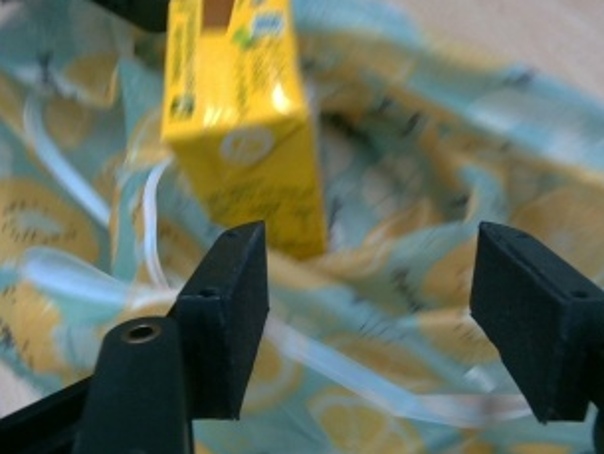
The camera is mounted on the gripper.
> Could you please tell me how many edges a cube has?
Twelve edges
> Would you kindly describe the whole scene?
A yellow carton rests on crumpled light-blue material printed with yellow-orange citrus fruit, with pale straps or cords lying across it. Two black gripper jaws reach in from the lower left and right, and a pale surface shows at the edges.
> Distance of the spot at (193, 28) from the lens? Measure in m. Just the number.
0.143
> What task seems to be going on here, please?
Handling a yellow carton and a fruit-patterned bag
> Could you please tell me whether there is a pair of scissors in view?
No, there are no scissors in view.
